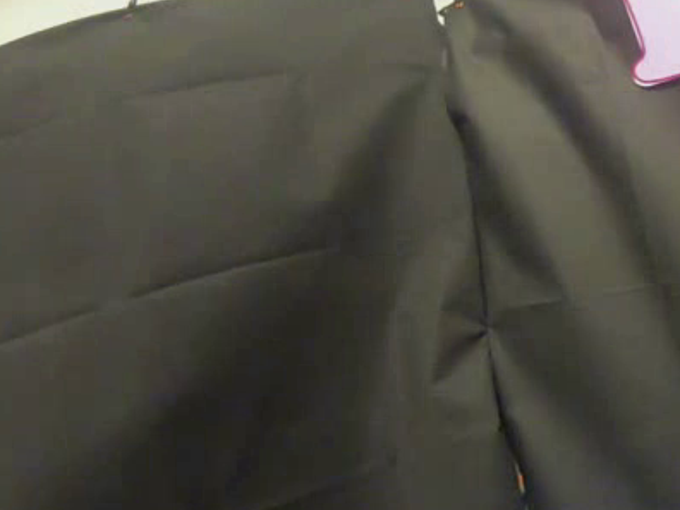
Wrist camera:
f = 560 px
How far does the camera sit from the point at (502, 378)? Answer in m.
0.784

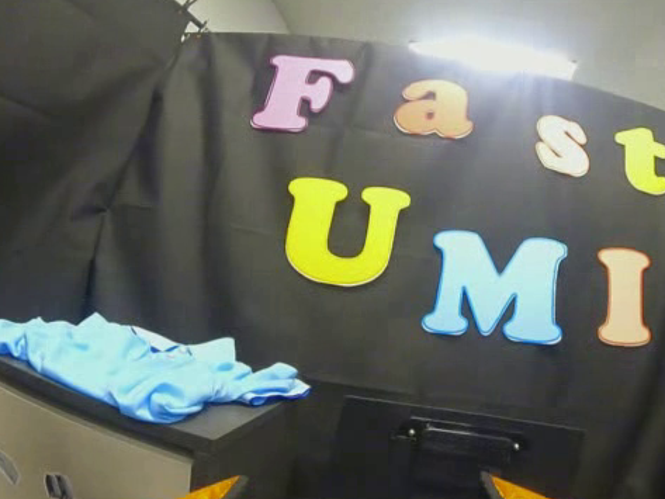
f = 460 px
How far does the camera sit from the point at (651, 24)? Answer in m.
2.001

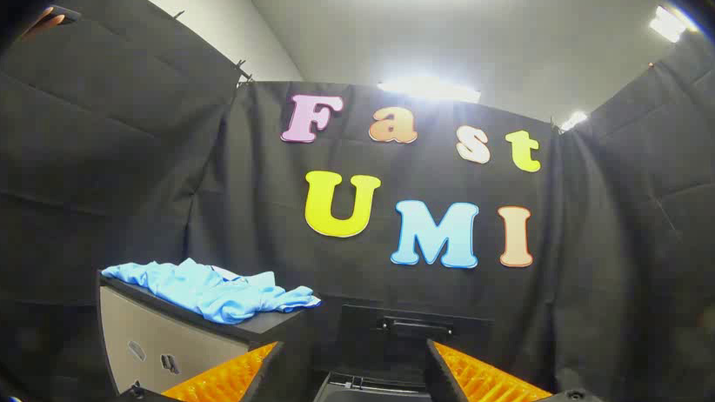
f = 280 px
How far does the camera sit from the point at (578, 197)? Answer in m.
1.090

